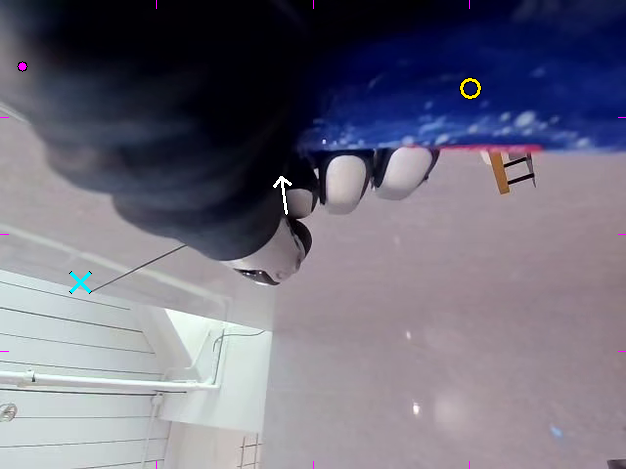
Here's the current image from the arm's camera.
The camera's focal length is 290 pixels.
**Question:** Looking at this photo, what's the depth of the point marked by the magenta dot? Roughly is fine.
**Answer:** roughly 4 cm

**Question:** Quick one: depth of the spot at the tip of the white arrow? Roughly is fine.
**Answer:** roughly 9 cm

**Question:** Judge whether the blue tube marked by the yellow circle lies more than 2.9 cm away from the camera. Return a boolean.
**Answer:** true

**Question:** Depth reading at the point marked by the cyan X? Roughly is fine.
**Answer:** roughly 99 cm

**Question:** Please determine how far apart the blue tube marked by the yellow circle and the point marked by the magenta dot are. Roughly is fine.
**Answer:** roughly 8 cm

